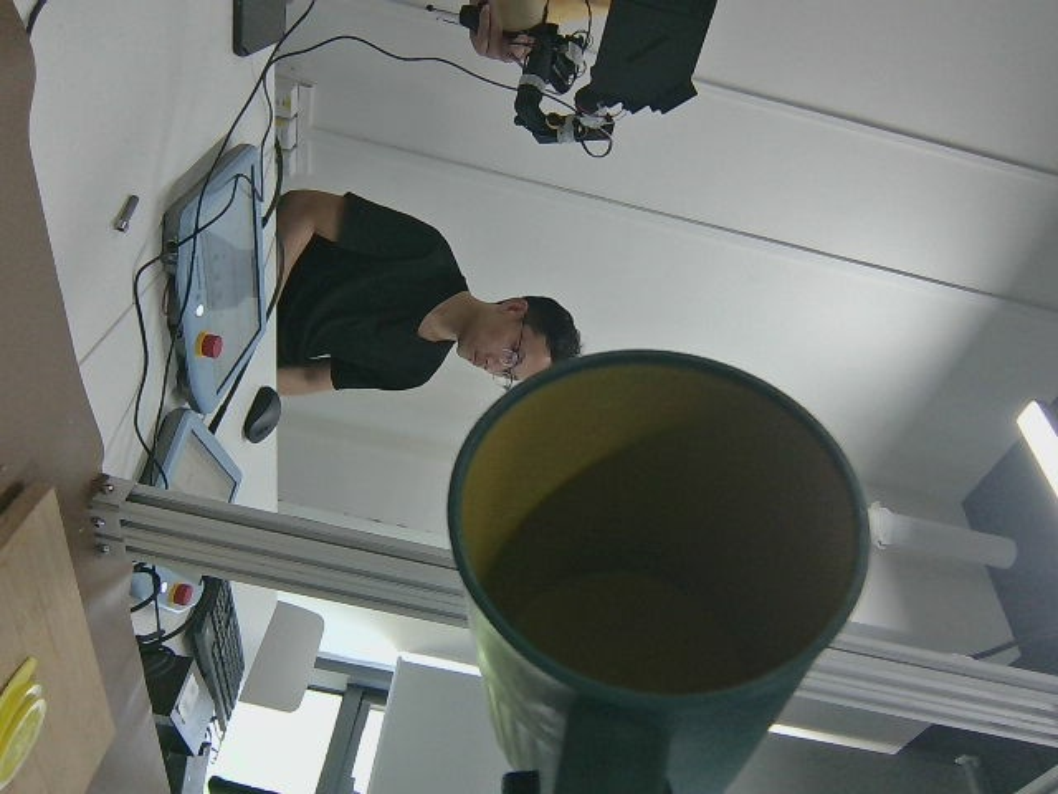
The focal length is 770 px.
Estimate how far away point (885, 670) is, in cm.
61.5
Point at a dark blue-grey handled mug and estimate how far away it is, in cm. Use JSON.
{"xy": [658, 520], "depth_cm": 18.8}
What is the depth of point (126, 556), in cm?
60.4
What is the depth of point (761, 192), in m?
2.445
